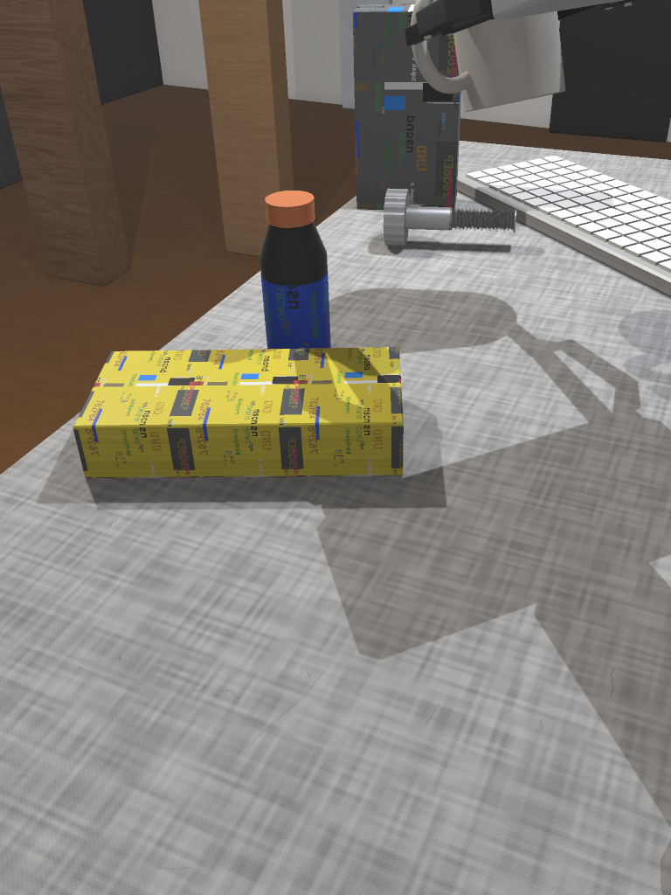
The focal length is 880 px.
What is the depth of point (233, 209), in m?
2.451
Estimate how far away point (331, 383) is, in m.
0.515
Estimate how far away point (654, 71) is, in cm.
315.8
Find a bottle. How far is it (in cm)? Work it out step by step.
Position in the image: (294, 274)
Endpoints: (290, 190), (297, 348)
Size in pixels = √((297 - 290)² + (348 - 190)²) = 158 px
Actual size ≈ 9.8 cm
Depth = focal length · actual size / size in pixels = 880 · 9.8 / 158 = 54.6 cm
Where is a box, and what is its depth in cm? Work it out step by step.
Position in the image: (245, 414)
Endpoints: (79, 414), (402, 411)
Size in pixels = √((402 - 79)² + (414 - 411)²) = 323 px
Actual size ≈ 18.1 cm
Depth = focal length · actual size / size in pixels = 880 · 18.1 / 323 = 49.3 cm
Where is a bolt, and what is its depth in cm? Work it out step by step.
Position in the image: (434, 218)
Endpoints: (383, 217), (515, 217)
Size in pixels = 515 - 383 = 132 px
Actual size ≈ 11.2 cm
Depth = focal length · actual size / size in pixels = 880 · 11.2 / 132 = 74.7 cm
